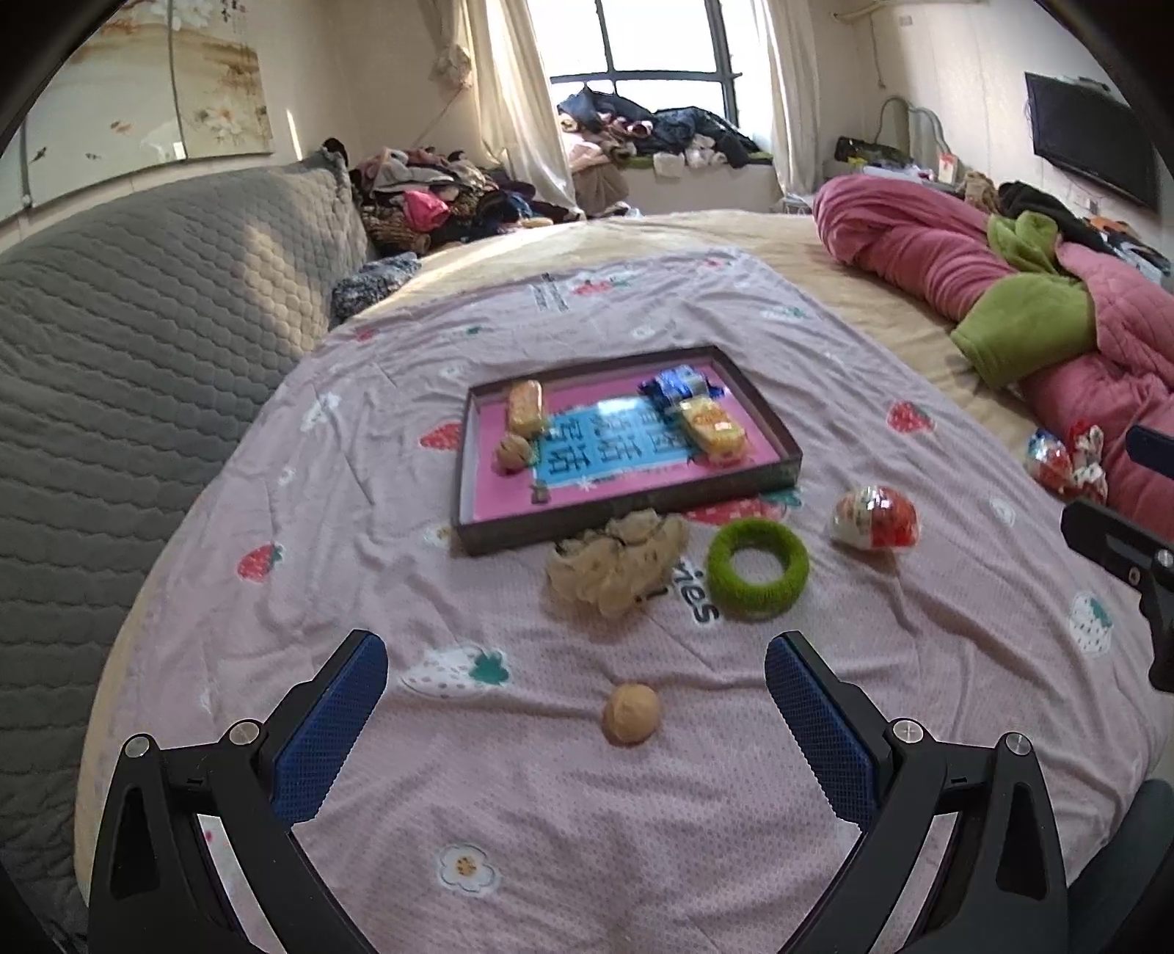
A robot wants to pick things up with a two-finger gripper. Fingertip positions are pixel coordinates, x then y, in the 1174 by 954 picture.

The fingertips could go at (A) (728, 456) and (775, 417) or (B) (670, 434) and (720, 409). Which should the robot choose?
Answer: B

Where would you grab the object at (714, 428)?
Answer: [[658, 411], [731, 394]]

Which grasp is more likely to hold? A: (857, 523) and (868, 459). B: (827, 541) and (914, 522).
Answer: B

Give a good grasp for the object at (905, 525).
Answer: [[822, 508], [922, 550]]

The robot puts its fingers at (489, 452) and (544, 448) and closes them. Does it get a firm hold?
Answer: Yes

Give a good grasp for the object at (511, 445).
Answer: [[488, 463], [539, 448]]

